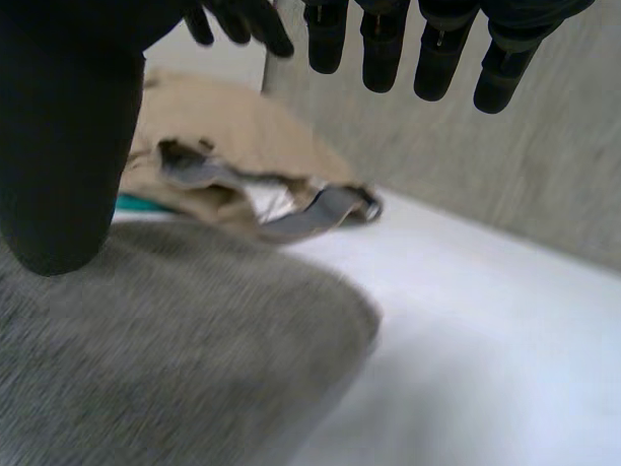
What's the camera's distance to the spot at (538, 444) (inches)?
8.8 in

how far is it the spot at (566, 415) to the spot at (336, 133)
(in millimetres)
656 mm

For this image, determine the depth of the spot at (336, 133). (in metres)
0.814 m

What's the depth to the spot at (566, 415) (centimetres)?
25.0 cm

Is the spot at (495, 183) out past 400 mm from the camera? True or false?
True

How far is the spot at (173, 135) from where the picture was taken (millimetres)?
423 mm

